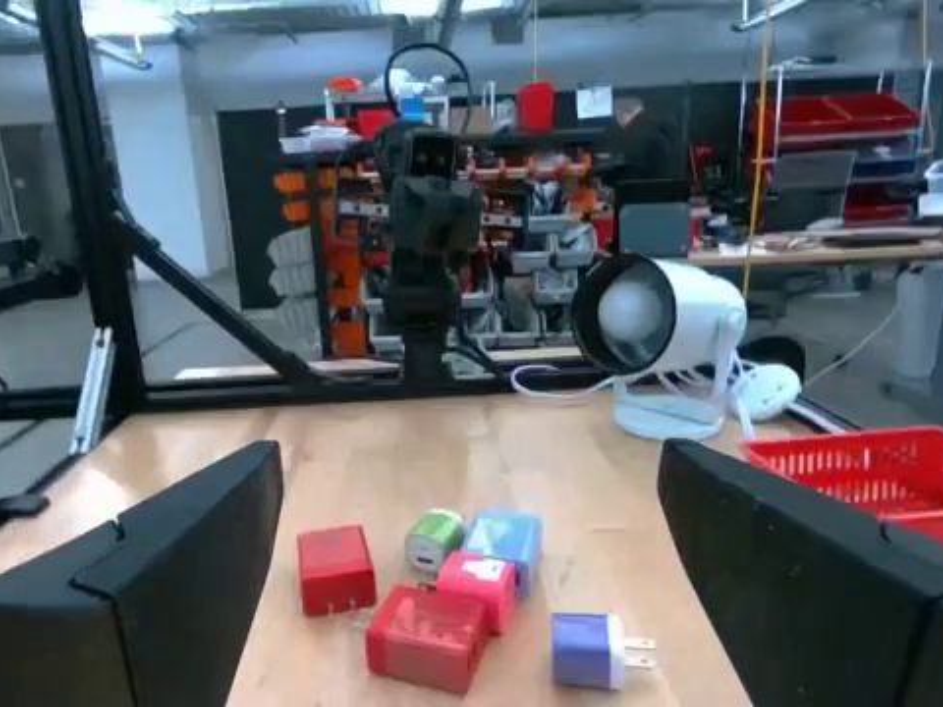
If a caption for this image read 'the blue block located at x=507, y=531 is on the left, the red plug block located at x=336, y=568 is on the right', would the caption contain an error? Yes.
In the picture, if the blue block located at x=507, y=531 slid a little to the right, would the sideways gap between the blue block located at x=507, y=531 and the red plug block located at x=336, y=568 widen? Yes.
